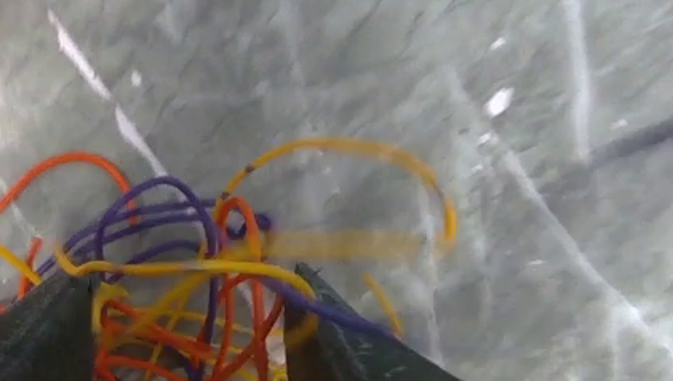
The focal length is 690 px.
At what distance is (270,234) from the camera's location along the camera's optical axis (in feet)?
0.59

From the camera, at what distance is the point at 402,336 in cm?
19.5

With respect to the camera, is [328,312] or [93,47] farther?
[93,47]

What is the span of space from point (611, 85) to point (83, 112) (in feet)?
0.47

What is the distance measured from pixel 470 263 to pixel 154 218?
8.8cm

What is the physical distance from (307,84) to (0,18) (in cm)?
7.6

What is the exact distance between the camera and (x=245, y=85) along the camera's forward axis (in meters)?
0.17

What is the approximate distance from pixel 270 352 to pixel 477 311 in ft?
0.20

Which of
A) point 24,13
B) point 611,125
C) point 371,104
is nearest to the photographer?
point 24,13

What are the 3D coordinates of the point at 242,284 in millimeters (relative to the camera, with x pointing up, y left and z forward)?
(-24, 25, 176)

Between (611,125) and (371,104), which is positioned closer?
(371,104)

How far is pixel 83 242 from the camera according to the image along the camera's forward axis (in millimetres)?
163

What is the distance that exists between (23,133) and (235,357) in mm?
78

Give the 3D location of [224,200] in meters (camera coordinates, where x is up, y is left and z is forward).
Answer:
(-0.003, 0.029, 0.173)

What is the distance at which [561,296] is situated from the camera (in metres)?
0.21

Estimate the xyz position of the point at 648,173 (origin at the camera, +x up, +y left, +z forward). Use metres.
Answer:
(0.005, -0.087, 0.213)

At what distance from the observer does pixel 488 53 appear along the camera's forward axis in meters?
0.19

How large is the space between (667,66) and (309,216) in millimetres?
111

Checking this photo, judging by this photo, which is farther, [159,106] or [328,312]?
[159,106]

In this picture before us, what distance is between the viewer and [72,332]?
0.11m

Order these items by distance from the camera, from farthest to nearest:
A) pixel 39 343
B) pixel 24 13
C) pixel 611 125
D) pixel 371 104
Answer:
pixel 611 125, pixel 371 104, pixel 24 13, pixel 39 343

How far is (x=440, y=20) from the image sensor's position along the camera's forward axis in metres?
0.19

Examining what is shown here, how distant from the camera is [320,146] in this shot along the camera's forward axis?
18.0 cm
